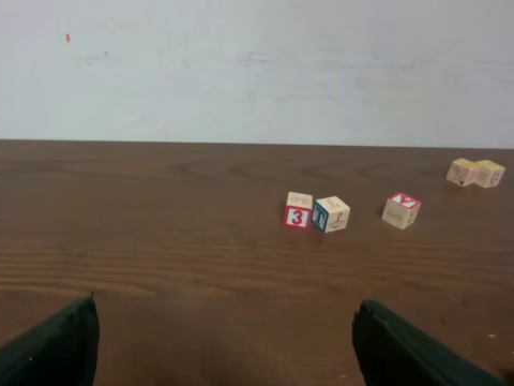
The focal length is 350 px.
[request] Could you estimate how far the whitish block seen at 330,209 is from the fingertips of the gripper? Tell me briefly.
[reply] Measured at the fingertips, my distance to the whitish block seen at 330,209 is 317 mm.
